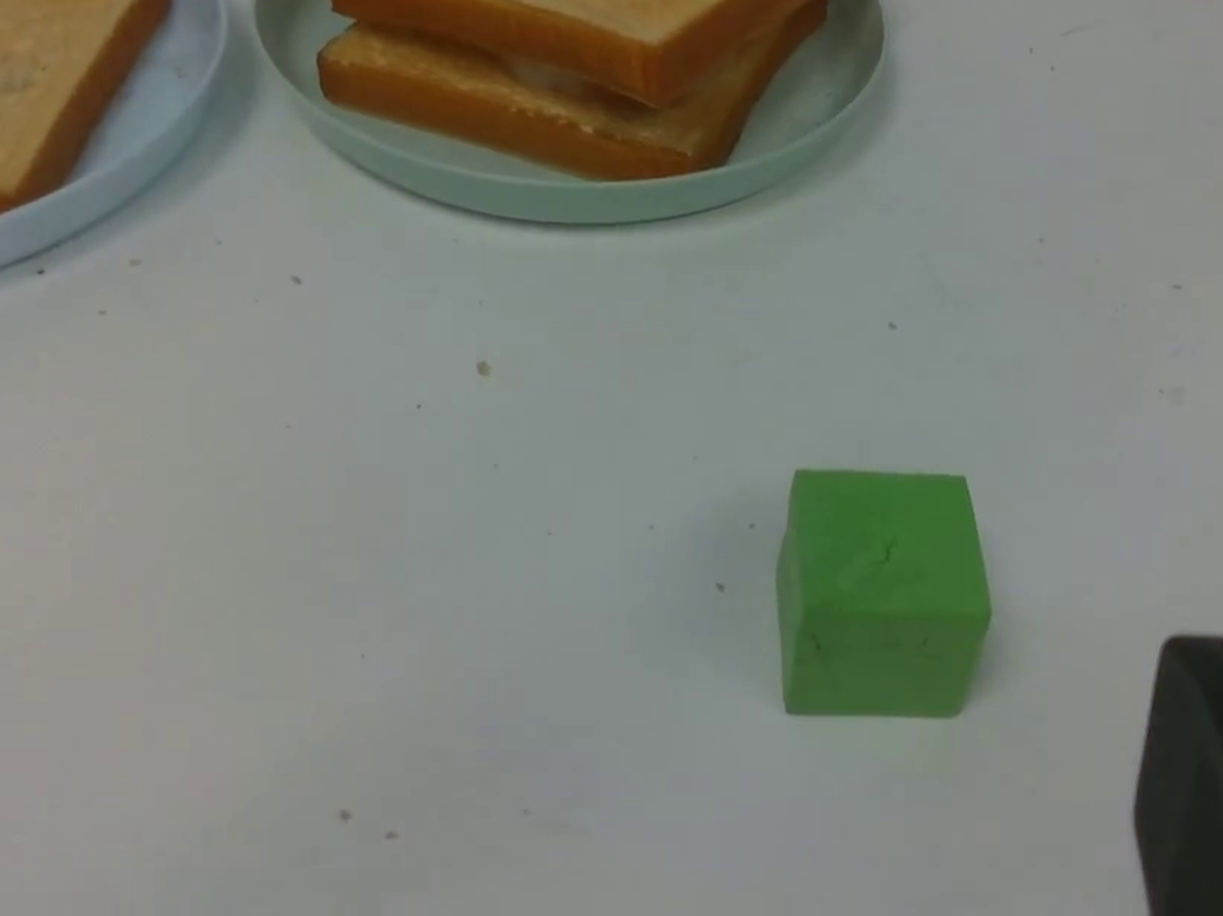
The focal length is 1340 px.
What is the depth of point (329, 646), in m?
0.260
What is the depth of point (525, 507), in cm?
28.8
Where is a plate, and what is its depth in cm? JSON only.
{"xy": [447, 170], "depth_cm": 34.0}
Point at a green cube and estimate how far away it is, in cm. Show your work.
Location: (883, 591)
Endpoints: (882, 714), (885, 473)
Size in pixels = √((885 − 882)² + (714 − 473)²) = 241 px
True size ≈ 4.6 cm
Distance from the camera = focal length × true size / size in pixels = 1340 × 4.6 / 241 = 25.6 cm
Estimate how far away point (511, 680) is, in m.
0.259
